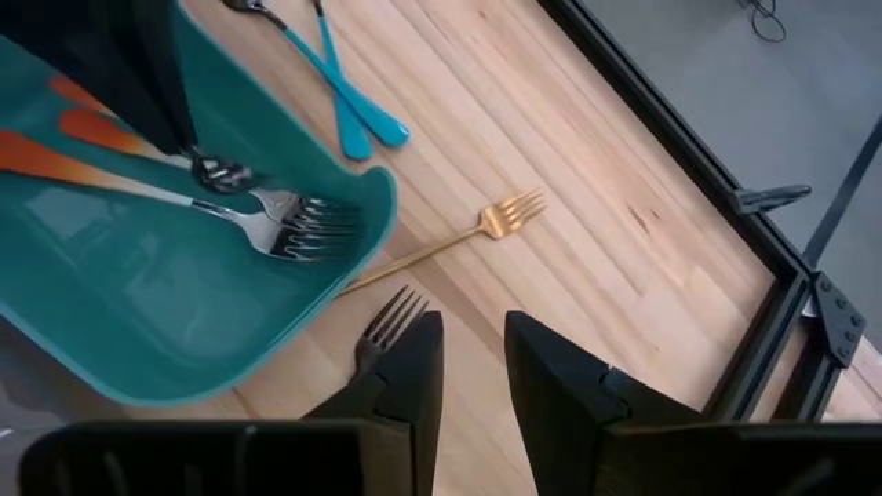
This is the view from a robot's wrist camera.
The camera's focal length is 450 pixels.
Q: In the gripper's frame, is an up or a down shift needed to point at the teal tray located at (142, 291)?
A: Down.
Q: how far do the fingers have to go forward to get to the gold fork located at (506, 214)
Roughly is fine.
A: 22 centimeters.
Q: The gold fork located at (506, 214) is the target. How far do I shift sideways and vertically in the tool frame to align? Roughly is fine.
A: Right: 4 centimeters, down: 3 centimeters.
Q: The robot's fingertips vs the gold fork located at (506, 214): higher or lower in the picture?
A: Lower.
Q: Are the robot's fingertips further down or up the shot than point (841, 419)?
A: Up.
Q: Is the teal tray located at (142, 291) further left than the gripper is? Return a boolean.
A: True
